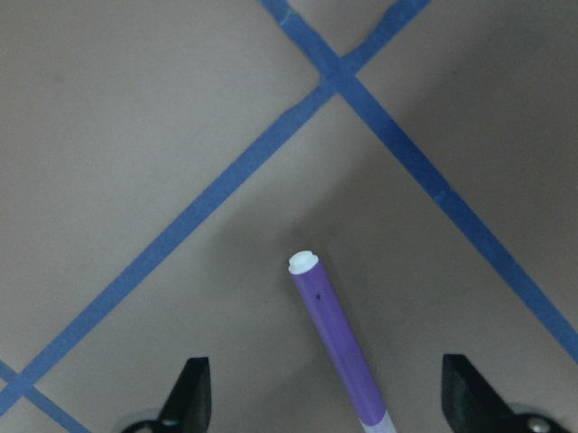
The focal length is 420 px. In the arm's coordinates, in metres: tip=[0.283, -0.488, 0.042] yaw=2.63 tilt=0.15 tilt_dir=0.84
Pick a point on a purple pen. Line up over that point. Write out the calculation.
Purple pen: pixel (305, 268)
Going straight down, the gripper lands at: (320, 318)
Error right in the image: about -0.007 m
Error up in the image: about 0.025 m
Image right, in the arm's axes = (cos(yaw), sin(yaw)) = (cos(2.63), sin(2.63)) = (-0.872, 0.490)
Image up, in the arm's axes = (-sin(yaw), cos(yaw)) = (-0.490, -0.872)
Move = error right * image right + error up * image up = -0.007 * (-0.872, 0.490) + 0.025 * (-0.490, -0.872) = (-0.006, -0.025) m
Target = tip + move = (0.283, -0.488) + (-0.006, -0.025) = (0.277, -0.513) m
Distance to move = sqrt((-0.006)^2 + (-0.025)^2) = 0.026 m
Lined up to begin with (within 0.02 m)? 0.026 >= 0.02, so no
